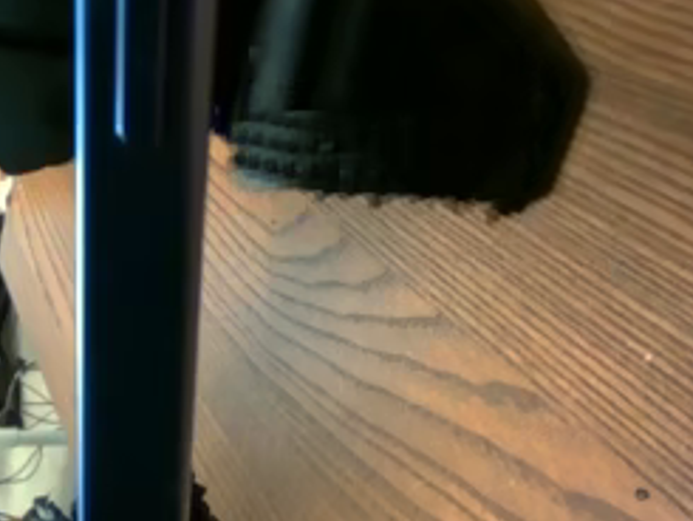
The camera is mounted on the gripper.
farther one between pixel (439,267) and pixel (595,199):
Pixel (439,267)
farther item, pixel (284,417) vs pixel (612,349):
Pixel (284,417)
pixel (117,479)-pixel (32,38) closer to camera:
Pixel (117,479)
